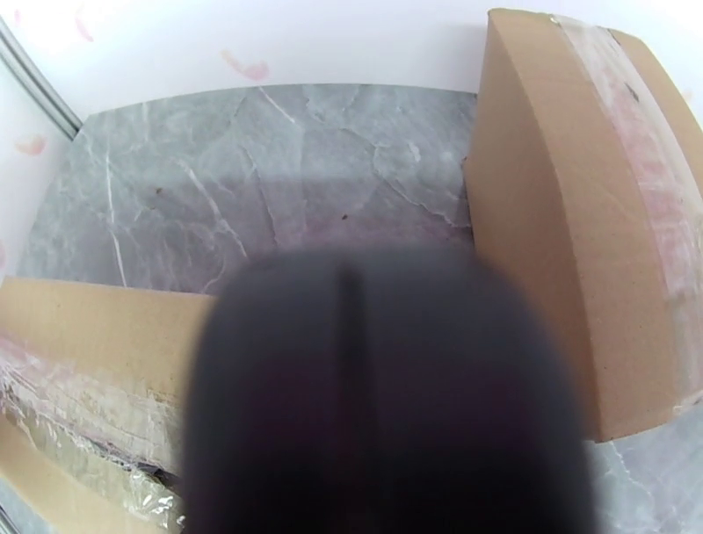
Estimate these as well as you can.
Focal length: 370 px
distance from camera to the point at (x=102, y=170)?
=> 39.1 cm
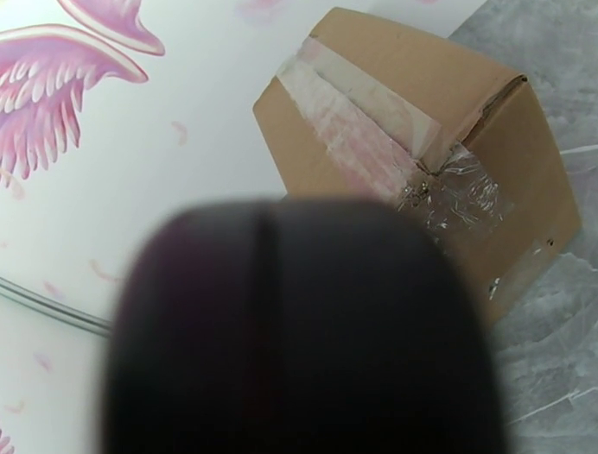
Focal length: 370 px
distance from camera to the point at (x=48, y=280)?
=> 61.1 cm
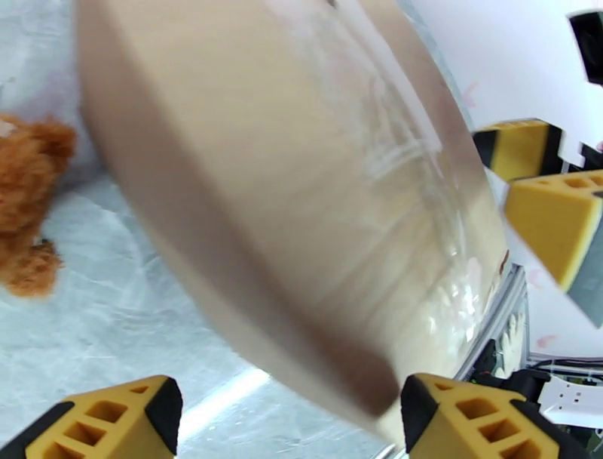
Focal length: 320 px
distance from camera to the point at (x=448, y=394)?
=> 7.1 cm
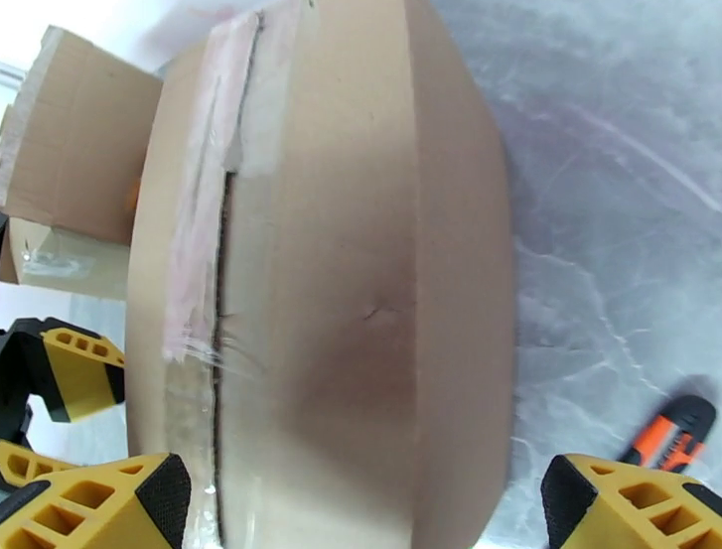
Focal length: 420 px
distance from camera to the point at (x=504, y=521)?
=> 21.1 cm
